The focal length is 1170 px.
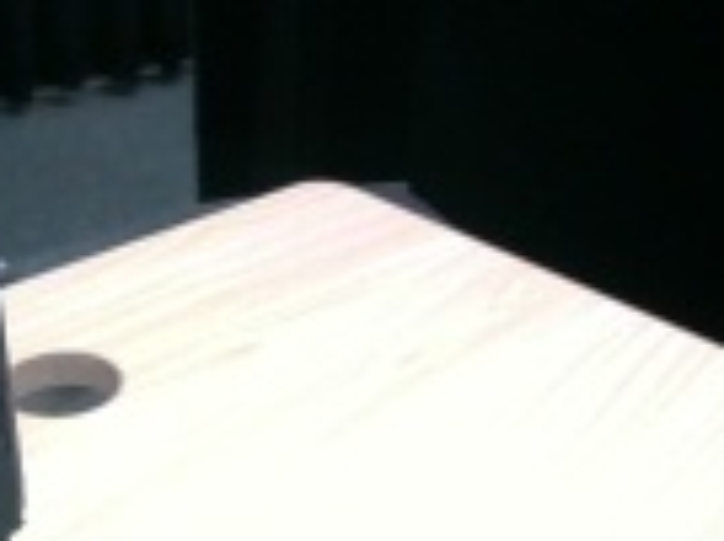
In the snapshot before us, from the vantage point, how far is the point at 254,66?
1801 millimetres

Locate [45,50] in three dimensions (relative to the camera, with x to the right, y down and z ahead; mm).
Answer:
(-702, -496, 2660)

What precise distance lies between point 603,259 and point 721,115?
0.294 m

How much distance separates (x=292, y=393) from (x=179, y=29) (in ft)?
8.112

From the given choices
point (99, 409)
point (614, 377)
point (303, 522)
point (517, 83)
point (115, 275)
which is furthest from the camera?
point (517, 83)

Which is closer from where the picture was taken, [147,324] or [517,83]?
[147,324]

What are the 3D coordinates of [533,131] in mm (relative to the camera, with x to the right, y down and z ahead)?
(249, -201, 1653)

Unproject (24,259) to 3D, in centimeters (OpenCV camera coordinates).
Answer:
(-57.4, -2.1, 206.2)

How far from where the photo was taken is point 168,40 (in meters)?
2.870

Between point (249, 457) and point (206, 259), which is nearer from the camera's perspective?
point (249, 457)

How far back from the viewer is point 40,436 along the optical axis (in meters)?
0.474

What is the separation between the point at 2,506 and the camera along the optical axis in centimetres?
9.6

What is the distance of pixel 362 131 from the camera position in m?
1.861

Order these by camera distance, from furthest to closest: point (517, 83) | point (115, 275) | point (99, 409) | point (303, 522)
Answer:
point (517, 83)
point (115, 275)
point (99, 409)
point (303, 522)

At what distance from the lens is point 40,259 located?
6.777 ft

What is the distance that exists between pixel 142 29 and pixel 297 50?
3.919 feet

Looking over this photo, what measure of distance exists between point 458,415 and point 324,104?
4.342 feet

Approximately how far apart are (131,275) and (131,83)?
231.8 centimetres

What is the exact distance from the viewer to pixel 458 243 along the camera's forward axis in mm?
652

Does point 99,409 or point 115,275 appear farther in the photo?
point 115,275

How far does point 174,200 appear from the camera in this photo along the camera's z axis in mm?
2305

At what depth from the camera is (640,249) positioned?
1.553 meters

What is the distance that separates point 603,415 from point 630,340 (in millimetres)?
69
